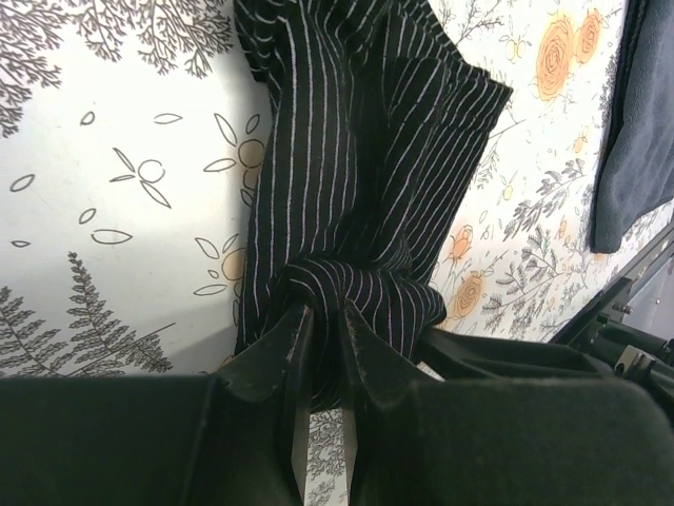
Operator: To drag the fern-print table cover at pixel (134, 111) toward the centre of the photo, which way should it be pulled, right or left?
Robot: right
Operator: Compared with the right side of the image, does the left side show less or more of the fabric at pixel (637, 173)?
Robot: less
